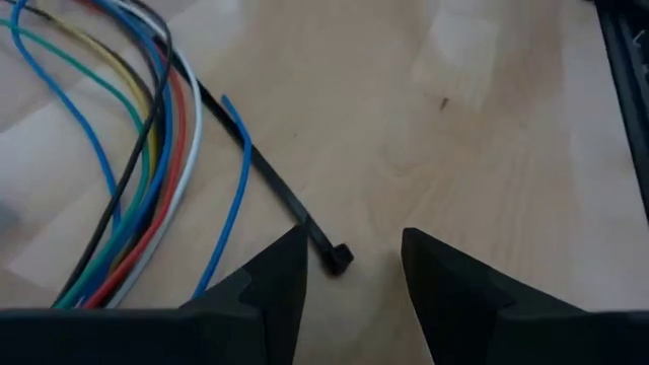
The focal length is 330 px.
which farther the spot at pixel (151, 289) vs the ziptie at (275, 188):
ziptie at (275, 188)
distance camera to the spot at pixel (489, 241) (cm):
12.2
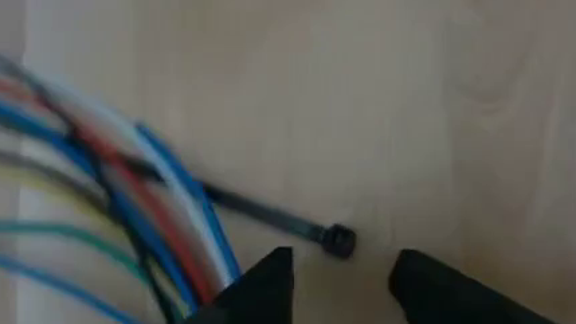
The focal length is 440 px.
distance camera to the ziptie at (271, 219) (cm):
11.3
